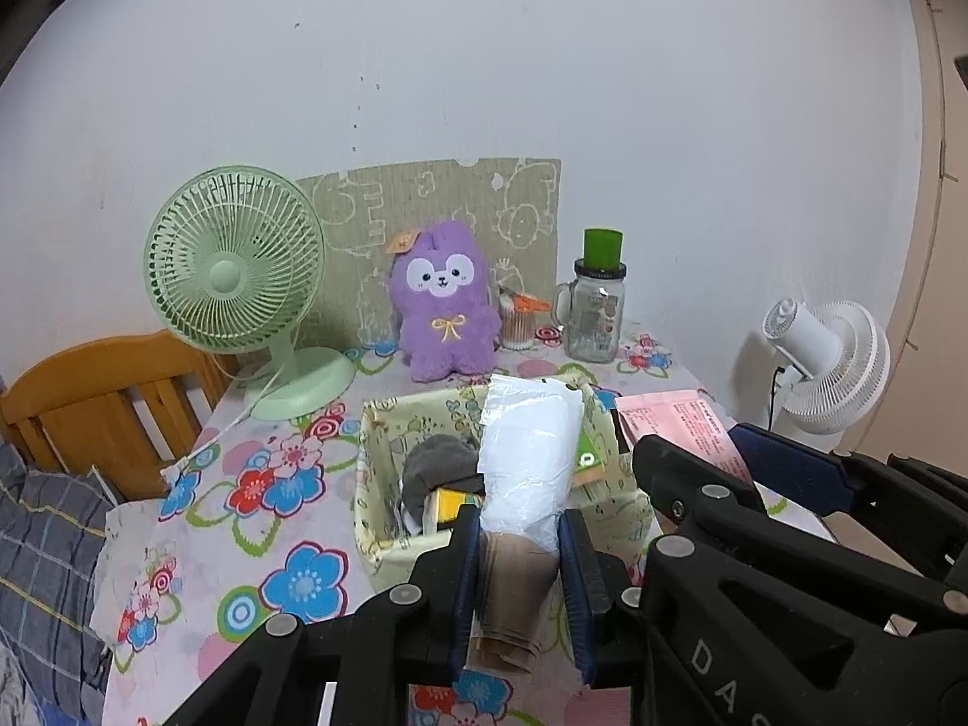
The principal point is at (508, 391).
Write the position of the purple plush relative to the camera as x, y, z, in inches, using the axes x forward, y left, z up.
(20.2, 4.0, 6.6)

What is the position of the pink packet expressed in the camera frame? Axes: x forward, y left, z up. Answer in inches.
(5.8, -2.4, -0.1)

